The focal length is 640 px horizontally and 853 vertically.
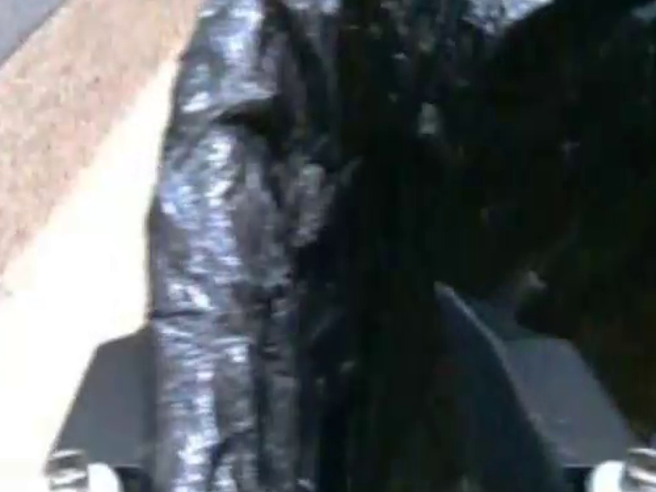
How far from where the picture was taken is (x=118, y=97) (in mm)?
574

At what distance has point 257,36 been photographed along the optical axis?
12.7 cm

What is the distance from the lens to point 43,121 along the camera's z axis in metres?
0.56

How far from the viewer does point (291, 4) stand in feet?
0.43

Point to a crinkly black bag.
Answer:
(253, 243)

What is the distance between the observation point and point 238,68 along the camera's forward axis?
12.4cm

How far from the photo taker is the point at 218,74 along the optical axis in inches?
4.81
